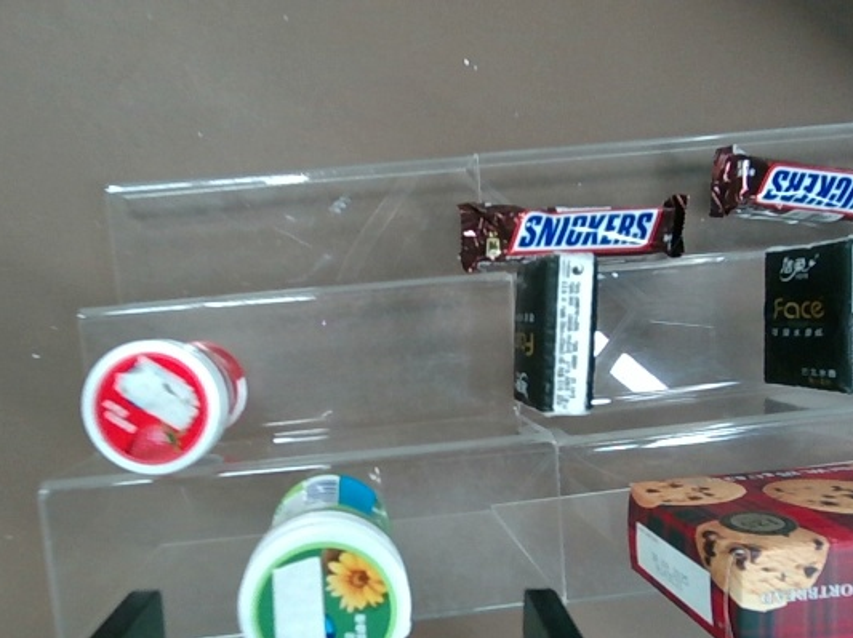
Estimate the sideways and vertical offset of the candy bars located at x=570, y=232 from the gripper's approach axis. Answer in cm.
12.2cm to the right, 11.7cm up
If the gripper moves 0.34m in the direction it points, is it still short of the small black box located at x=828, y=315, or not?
no
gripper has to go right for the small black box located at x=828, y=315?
yes
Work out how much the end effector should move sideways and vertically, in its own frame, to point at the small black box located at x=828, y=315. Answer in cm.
22.5cm to the right, 6.8cm up
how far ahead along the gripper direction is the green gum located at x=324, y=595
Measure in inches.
about 1.4in
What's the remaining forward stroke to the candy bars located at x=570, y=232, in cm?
about 23.9cm
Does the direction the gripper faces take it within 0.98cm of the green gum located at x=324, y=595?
no
